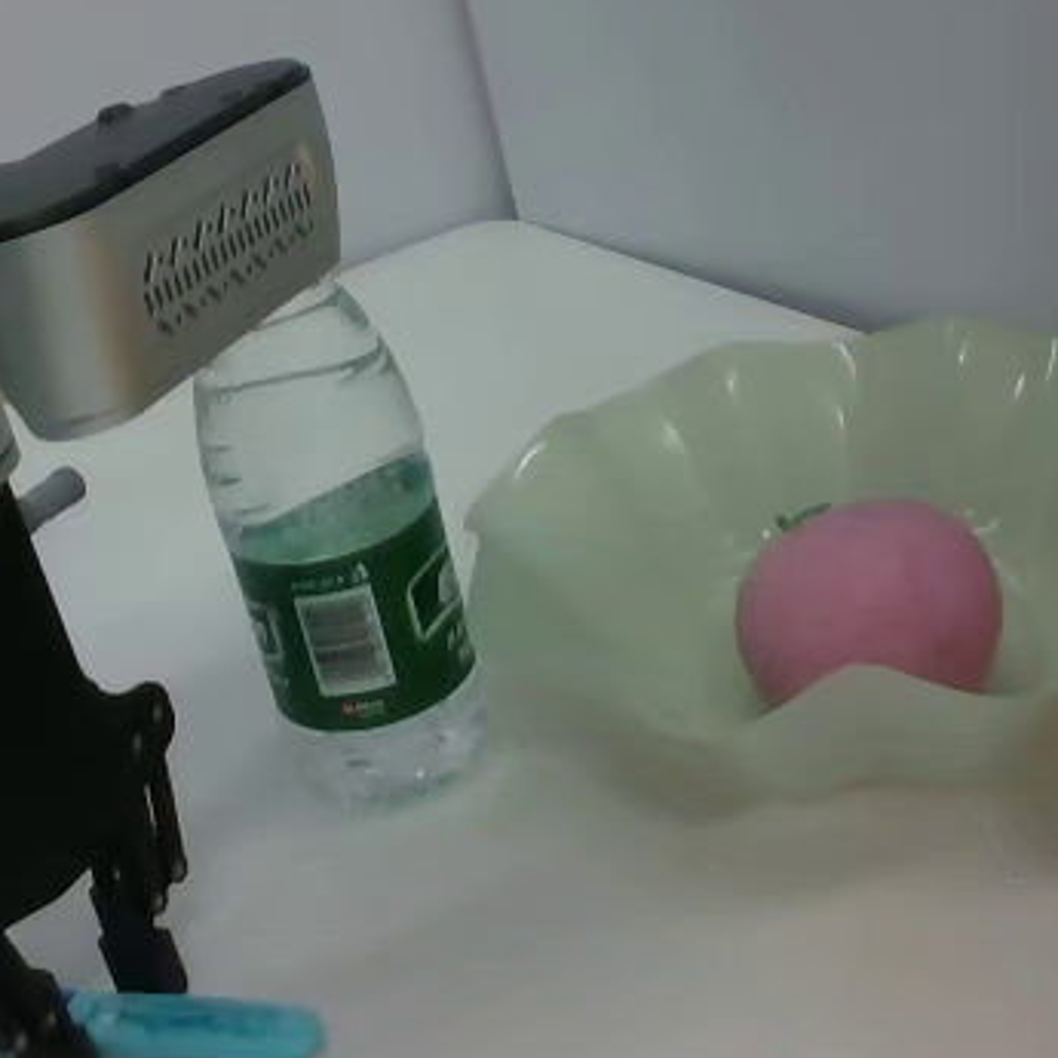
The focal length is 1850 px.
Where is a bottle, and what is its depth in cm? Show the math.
Position in the image: (348, 553)
Opposite edges: (239, 581), (438, 518)
Size in pixels = √((438 − 239)² + (581 − 518)²) = 209 px
Actual size ≈ 5.6 cm
Distance from the camera = focal length × actual size / size in pixels = 1850 × 5.6 / 209 = 49.6 cm
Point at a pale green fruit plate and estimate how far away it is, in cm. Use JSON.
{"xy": [633, 562], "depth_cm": 57.0}
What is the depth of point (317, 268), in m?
0.404
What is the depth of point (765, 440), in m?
0.592
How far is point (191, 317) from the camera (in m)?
0.362
